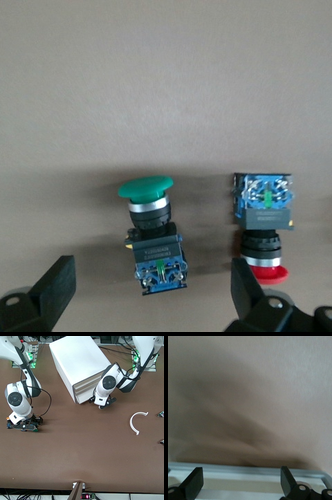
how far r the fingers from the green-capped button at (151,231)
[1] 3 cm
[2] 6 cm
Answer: 1
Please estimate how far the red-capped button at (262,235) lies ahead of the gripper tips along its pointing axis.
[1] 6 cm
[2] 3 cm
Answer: 2
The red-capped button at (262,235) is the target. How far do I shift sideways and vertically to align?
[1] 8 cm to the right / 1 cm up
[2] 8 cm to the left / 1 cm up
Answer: 1
